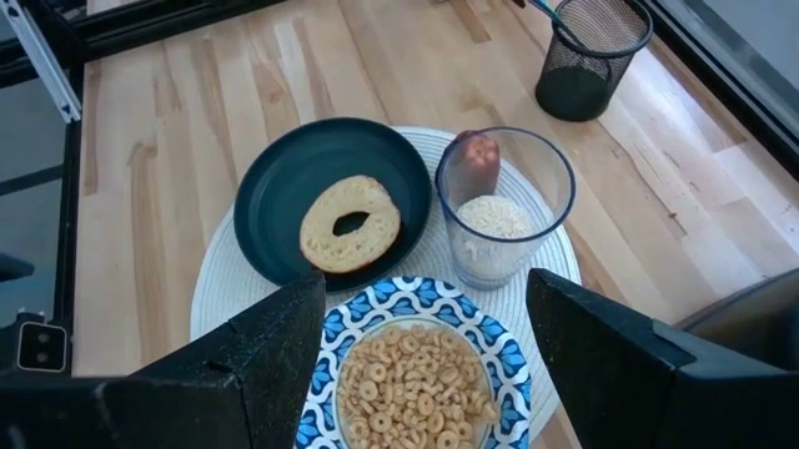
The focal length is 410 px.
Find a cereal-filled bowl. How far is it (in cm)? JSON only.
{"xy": [420, 382], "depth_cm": 33.2}
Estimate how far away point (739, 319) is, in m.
0.232
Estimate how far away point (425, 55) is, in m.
0.519
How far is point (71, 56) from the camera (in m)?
0.565
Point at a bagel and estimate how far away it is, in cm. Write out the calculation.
Pixel: (337, 253)
Edges: (304, 255), (390, 198)
Apparent size = √((390 − 304)² + (255 − 198)²) = 103 px
Real size ≈ 10.0 cm
Distance = focal length × real size / apparent size = 410 × 10.0 / 103 = 39.8 cm
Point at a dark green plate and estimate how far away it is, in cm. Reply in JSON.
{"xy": [337, 149], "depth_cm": 44.4}
